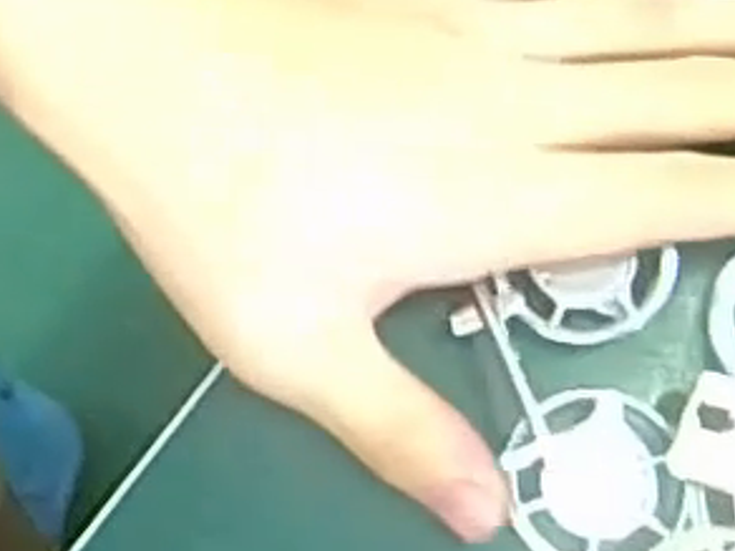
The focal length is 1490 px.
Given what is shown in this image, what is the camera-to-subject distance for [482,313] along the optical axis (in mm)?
327

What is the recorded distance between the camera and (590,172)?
32.1 cm

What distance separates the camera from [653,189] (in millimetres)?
324

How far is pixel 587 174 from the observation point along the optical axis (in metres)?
0.321

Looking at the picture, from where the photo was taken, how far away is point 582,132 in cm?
32.3

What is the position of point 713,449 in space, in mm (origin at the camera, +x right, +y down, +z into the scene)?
(71, 36, 322)

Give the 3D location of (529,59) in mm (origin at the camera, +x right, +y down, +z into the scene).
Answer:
(35, -47, 328)

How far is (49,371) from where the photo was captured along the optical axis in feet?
3.621

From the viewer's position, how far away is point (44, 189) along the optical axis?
1.141m

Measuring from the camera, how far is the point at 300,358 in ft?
1.023

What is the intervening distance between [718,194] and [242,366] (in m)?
0.107

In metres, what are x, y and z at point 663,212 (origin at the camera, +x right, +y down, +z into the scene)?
(0.062, -0.013, 0.325)

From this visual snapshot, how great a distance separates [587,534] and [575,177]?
0.075 m

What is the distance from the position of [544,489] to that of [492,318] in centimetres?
3.8

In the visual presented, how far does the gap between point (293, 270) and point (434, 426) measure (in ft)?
0.143

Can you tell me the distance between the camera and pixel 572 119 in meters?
0.324

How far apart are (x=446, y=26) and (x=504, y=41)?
0.51 inches
